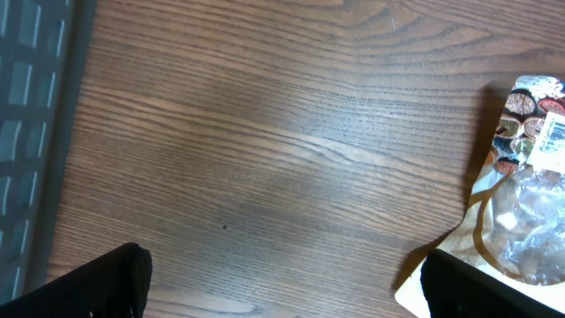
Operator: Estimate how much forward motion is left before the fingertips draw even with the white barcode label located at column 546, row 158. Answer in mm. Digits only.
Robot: 114
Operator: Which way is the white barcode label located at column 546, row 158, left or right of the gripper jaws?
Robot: right
